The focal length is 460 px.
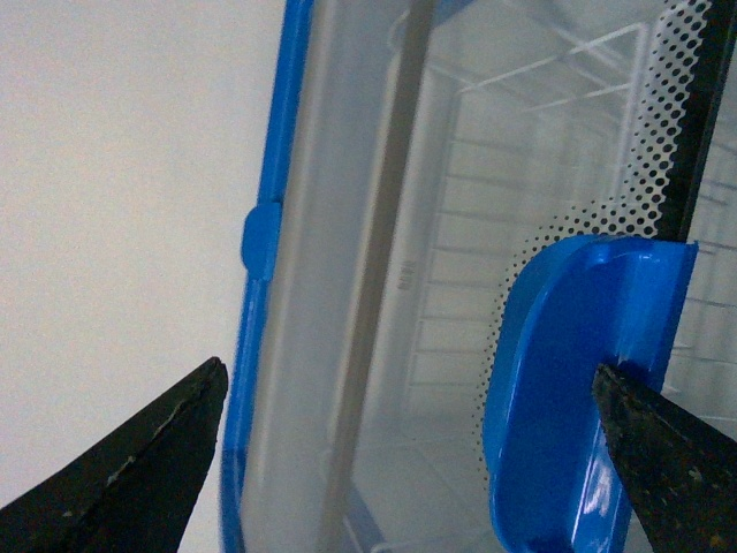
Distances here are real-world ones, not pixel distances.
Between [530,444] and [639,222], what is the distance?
0.189 ft

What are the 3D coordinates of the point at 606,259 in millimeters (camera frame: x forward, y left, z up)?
(101, -53, 5)

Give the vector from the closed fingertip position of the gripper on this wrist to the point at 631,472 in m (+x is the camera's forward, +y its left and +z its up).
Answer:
(-0.015, -0.041, -0.015)

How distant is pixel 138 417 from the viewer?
0.077 meters

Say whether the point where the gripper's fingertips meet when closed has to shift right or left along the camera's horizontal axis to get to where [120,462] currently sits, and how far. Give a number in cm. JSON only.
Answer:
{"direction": "left", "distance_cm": 4.5}

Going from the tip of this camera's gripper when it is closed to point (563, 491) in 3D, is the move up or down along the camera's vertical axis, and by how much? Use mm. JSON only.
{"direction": "down", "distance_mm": 28}

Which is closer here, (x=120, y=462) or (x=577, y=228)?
(x=120, y=462)

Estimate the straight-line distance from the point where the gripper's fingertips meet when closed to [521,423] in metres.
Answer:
0.027

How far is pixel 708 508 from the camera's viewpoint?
7.0cm

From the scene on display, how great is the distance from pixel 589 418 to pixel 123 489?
9.6cm

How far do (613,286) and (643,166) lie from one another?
0.031 m

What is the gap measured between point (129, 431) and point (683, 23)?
0.466 ft

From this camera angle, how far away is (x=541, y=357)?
10.1 centimetres

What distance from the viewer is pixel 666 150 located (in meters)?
0.104

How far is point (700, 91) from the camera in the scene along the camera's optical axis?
0.326 ft

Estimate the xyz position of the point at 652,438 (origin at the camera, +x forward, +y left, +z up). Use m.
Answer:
(0.081, -0.051, -0.028)

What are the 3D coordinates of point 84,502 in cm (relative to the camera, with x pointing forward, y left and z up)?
(6.0, 3.8, -2.9)

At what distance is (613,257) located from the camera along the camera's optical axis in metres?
0.102

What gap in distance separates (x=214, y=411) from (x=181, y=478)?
0.015 m

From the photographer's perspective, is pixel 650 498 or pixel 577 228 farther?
pixel 577 228

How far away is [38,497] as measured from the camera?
0.202 ft

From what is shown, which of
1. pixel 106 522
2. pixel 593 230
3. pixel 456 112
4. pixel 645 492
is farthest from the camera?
pixel 456 112

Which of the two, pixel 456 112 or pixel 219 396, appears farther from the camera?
pixel 456 112

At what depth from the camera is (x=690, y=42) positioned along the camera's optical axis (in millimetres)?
102

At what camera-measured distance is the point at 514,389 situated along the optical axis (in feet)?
0.331

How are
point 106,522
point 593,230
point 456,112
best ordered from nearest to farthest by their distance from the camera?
point 106,522
point 593,230
point 456,112

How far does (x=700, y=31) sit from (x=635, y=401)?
8.2 centimetres
